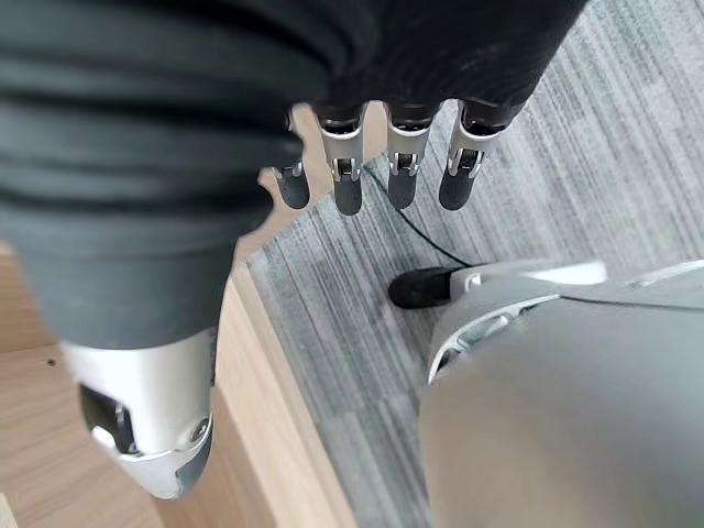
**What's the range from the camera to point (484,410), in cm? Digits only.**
16.3

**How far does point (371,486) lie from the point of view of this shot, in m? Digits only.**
0.655

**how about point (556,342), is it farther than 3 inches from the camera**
yes

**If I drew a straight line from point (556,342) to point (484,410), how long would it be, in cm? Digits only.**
4.5

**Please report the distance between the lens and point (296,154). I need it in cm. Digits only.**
6.5

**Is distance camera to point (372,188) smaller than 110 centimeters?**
yes

